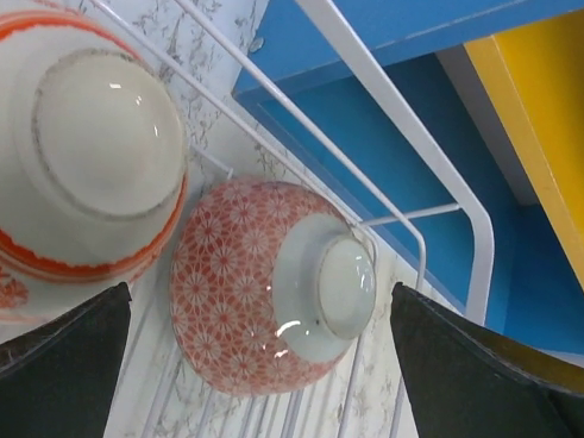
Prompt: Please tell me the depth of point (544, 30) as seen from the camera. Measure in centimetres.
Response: 25.4 centimetres

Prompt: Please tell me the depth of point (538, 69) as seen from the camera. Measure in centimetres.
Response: 24.2 centimetres

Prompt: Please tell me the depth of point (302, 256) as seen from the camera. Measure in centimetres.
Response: 20.1 centimetres

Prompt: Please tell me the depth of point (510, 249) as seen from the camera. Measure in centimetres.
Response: 63.1 centimetres

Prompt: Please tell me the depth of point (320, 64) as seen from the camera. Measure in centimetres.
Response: 23.2 centimetres

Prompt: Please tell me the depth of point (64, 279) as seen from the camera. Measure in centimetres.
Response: 13.4 centimetres

